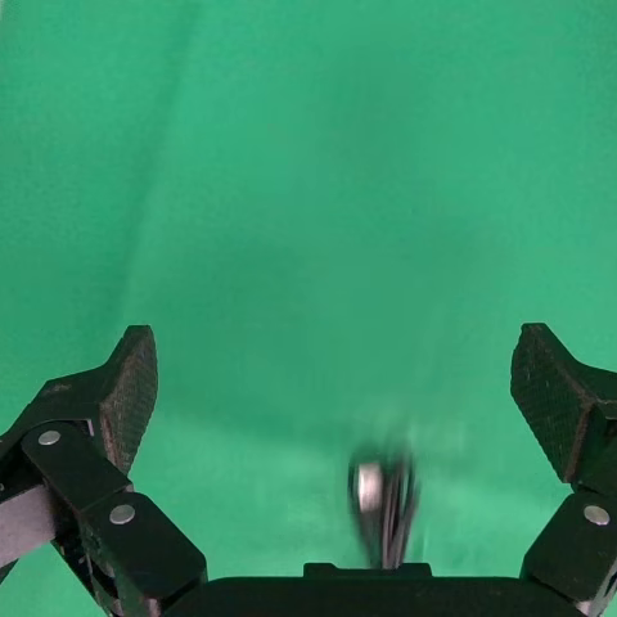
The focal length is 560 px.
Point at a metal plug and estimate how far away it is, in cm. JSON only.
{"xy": [384, 494], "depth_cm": 30.4}
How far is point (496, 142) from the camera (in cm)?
30.5
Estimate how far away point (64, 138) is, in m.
0.27
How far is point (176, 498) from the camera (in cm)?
29.2
